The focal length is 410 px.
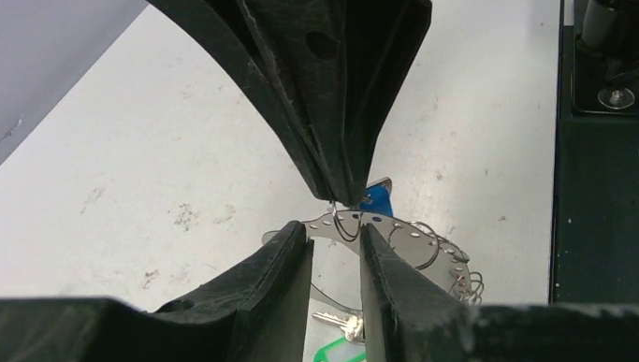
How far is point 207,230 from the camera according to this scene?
0.419m

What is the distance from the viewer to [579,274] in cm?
29.0

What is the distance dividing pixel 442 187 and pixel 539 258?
103 mm

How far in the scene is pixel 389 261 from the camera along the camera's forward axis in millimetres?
101

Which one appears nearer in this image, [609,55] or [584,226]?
[584,226]

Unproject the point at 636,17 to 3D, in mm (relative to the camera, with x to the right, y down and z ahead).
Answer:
(287, -149, 345)

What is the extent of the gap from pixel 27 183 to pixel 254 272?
58.5 centimetres

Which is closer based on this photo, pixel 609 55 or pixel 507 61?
pixel 609 55

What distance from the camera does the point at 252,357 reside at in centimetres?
6.8

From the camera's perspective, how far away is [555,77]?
409 mm

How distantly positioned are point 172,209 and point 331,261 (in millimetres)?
198

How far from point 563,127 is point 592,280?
0.501 feet

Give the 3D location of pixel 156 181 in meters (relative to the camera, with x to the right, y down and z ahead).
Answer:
(-0.189, 0.001, 0.484)

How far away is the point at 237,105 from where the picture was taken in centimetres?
52.8

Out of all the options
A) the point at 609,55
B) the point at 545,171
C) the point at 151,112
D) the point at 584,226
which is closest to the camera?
the point at 584,226

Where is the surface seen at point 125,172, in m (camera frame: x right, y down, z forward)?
(-0.236, -0.010, 0.509)

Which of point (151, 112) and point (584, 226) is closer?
point (584, 226)

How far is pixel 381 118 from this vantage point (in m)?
0.149

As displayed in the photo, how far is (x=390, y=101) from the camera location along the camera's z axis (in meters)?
0.150

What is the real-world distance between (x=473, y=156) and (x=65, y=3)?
2.310ft

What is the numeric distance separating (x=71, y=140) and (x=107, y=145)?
0.236 ft

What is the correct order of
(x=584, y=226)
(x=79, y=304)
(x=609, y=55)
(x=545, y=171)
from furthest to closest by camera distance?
(x=609, y=55) > (x=545, y=171) > (x=584, y=226) > (x=79, y=304)

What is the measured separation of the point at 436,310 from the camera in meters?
0.070
